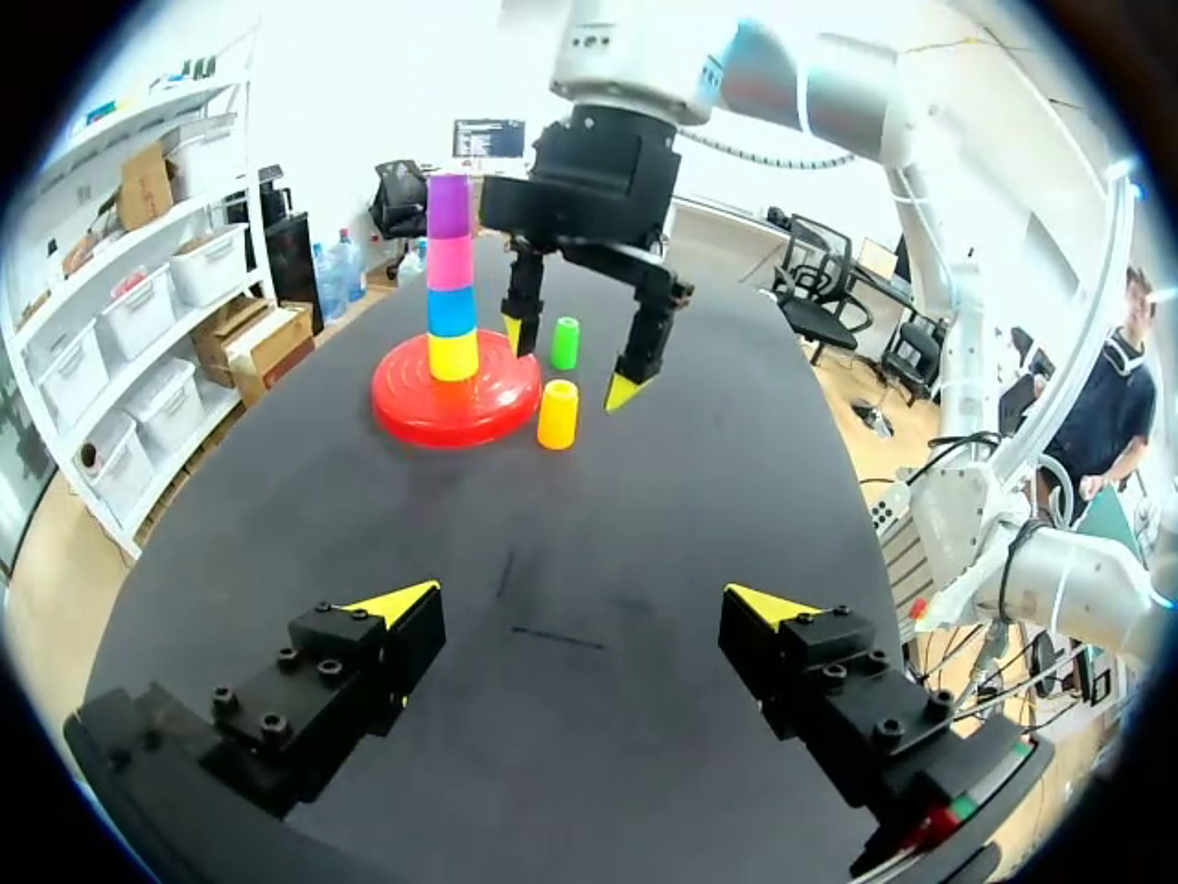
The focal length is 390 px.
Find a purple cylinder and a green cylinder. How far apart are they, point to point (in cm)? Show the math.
Purple cylinder: pixel (448, 210), depth ≈ 24.4 cm
Green cylinder: pixel (565, 339), depth ≈ 40.5 cm
Gap across the image ≈ 10.6 cm
Depth gap = 40.5 − 24.4 = 16.1 cm
Straight-line distance = √(gap across the image² + depth gap²) = √(10.6² + 16.1²) = 19.3 cm
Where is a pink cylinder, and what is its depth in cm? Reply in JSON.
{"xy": [451, 258], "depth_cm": 27.2}
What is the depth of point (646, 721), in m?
0.184
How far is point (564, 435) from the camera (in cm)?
32.8
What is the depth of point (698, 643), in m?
0.225
